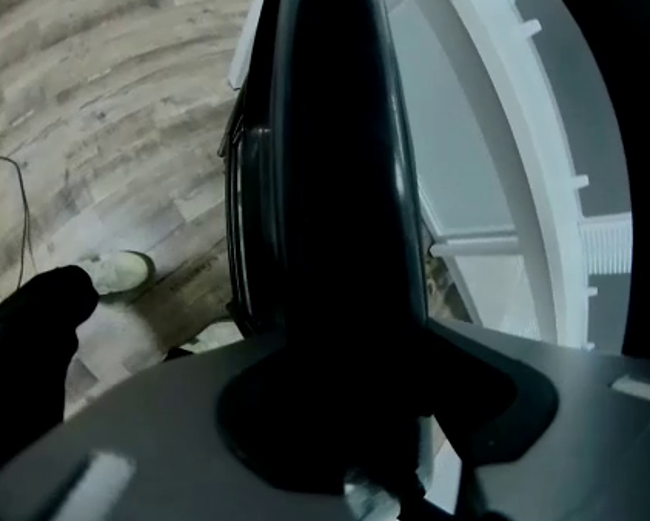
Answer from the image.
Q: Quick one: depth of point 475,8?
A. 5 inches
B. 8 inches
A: A
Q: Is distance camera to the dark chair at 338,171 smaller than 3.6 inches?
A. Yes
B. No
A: A
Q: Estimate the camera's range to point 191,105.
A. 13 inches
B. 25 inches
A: B
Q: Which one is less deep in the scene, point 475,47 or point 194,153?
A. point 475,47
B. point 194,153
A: A
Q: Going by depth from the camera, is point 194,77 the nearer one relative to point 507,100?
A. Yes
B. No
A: B
